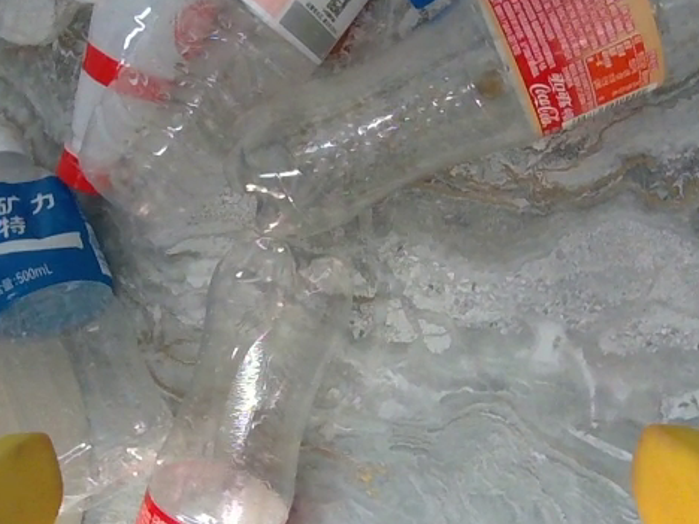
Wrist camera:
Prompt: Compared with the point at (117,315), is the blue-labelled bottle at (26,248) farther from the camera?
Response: nope

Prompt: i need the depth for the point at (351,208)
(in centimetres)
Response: 26.4 centimetres

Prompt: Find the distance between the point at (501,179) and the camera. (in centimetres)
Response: 25.0 centimetres

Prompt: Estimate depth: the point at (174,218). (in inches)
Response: 12.4 inches

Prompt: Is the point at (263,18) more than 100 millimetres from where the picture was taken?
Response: yep

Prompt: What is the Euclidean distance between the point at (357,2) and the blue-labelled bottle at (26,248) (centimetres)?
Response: 19.5 centimetres

